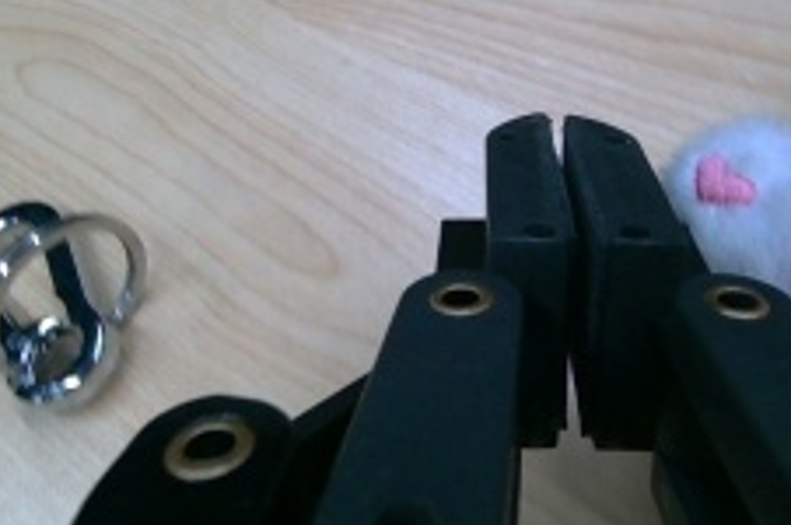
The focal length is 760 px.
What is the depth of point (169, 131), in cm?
16.7
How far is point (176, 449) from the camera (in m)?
0.06
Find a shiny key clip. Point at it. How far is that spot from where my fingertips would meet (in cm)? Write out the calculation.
Where the fingertips would meet: pixel (552, 198), depth ≈ 11.2 cm
Shiny key clip: pixel (54, 355), depth ≈ 13.0 cm
Forward = object depth - fingertip depth = 13.0 - 11.2 = 1.8 cm
Right of the fingertips ≈ -8.4 cm
Down from the fingertips ≈ 2.8 cm
Distance = √(forward² + right² + down²) = √(1.8² + (-8.4)² + 2.8²) = 9.0 cm
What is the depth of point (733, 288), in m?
0.07
